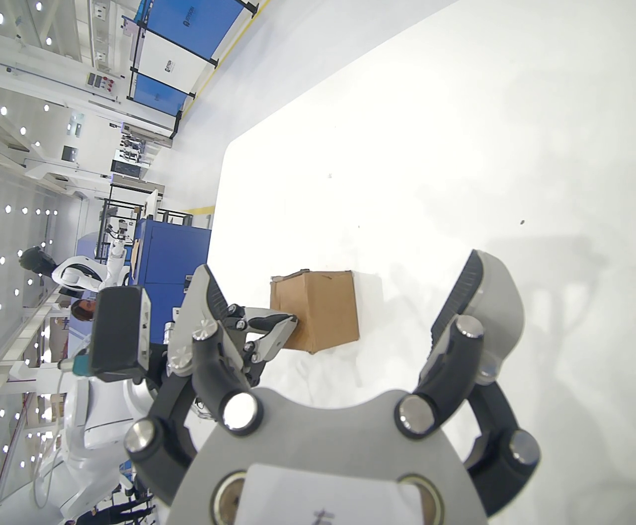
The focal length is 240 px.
Operator: Of point <467, 44> and point <262, 148>, which has the smaller depth?
Robot: point <467, 44>
Operator: Estimate how far from the lens the bench located at <422, 149> is. Answer in centimetres. A rough figure will do.
Robot: 26 centimetres
Operator: The carton located at <318, 310> is how far from the camera in centimetres? A rough figure will do.
Robot: 26 centimetres
Operator: How far is the carton located at <318, 310> away from the bench located at <422, 149> in centimetres? A rough figure will do.
Robot: 21 centimetres
Operator: Point <298, 63> nearer to the lens than point <426, 462>? Answer yes or no.
Robot: no
Operator: Checking: how far is point <251, 448> from my camera right now in centimetres? A rough figure will do.
Robot: 5 centimetres
Operator: What's the z-distance of point <418, 343> from the camera in centimetres? A rough figure will do.
Robot: 24 centimetres
